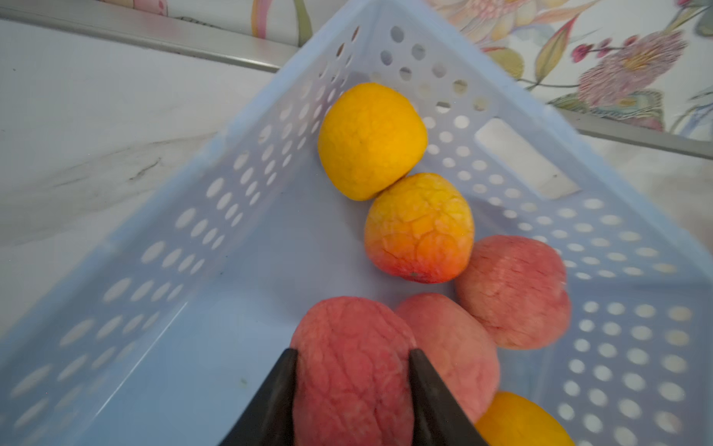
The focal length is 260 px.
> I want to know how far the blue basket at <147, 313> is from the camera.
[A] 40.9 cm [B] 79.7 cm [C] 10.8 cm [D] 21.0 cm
[C] 10.8 cm
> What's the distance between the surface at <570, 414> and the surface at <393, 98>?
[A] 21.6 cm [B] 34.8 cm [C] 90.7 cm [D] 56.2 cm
[A] 21.6 cm
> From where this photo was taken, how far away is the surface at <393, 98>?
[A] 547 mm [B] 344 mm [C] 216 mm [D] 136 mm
[D] 136 mm
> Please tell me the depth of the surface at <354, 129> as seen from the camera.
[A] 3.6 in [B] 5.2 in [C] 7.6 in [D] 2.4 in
[B] 5.2 in
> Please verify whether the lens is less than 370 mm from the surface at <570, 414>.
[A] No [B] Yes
[B] Yes
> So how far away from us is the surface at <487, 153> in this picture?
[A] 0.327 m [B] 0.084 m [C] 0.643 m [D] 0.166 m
[D] 0.166 m
